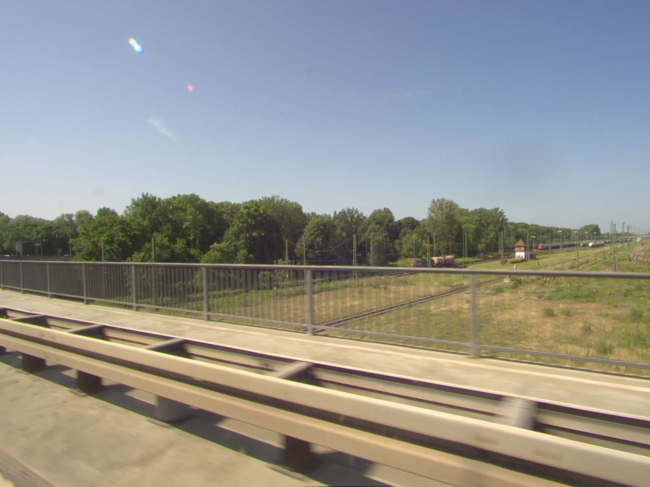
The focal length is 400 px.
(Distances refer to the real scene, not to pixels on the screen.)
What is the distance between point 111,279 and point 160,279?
2172 millimetres

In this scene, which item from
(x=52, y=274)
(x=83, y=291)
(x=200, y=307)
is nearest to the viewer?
(x=200, y=307)

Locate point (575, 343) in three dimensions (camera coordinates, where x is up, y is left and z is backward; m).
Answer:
(-9.09, -23.64, -36.38)

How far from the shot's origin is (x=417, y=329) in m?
43.5

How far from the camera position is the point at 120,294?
9104 mm

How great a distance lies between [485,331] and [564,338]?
7.46m

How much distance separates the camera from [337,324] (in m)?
47.4

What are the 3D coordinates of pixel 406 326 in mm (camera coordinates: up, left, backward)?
(-9203, -9543, -45717)

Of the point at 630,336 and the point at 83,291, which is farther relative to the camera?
the point at 630,336

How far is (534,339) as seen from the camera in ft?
124

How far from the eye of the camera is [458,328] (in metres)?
43.1

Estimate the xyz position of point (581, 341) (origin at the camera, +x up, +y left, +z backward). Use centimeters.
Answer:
(-899, -2451, -3678)

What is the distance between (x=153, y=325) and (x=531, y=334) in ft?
136

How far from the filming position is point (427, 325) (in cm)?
4592

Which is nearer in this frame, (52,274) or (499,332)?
(52,274)

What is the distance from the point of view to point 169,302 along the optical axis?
7.77 m

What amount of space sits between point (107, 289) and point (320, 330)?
3808 cm

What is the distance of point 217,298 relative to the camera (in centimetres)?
701

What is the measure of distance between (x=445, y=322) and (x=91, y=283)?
4322 centimetres

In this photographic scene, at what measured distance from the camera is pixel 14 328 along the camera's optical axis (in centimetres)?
419

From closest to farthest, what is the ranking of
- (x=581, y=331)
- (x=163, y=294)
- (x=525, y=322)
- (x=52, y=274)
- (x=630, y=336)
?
(x=163, y=294) < (x=52, y=274) < (x=630, y=336) < (x=581, y=331) < (x=525, y=322)

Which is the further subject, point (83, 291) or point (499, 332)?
point (499, 332)

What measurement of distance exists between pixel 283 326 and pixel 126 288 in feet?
129
